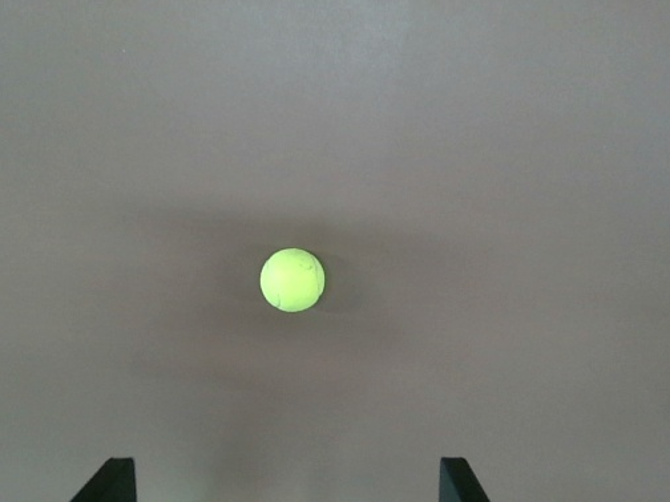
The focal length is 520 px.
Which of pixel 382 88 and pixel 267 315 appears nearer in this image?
pixel 382 88

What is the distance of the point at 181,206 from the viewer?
0.542 m

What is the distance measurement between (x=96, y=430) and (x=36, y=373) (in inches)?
3.91

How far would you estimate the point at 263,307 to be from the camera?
0.574m

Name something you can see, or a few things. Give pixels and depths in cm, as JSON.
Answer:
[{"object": "tennis ball", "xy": [293, 278], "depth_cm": 51.9}]

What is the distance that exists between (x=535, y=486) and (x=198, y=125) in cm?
59.1

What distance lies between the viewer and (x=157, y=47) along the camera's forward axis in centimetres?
50.0

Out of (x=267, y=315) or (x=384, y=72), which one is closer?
(x=384, y=72)

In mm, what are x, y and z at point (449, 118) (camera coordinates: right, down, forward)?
(114, -132, 522)

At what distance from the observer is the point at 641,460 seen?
634 mm

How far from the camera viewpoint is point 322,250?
1.829 ft

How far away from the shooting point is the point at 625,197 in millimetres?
546

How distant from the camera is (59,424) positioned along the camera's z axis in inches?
24.08

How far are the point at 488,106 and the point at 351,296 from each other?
0.792 ft

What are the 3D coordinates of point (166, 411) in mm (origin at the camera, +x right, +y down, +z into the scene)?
(-203, 193, 608)

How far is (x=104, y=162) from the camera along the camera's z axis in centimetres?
52.9

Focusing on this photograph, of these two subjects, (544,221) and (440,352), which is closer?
(544,221)

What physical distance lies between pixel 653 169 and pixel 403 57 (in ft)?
0.929
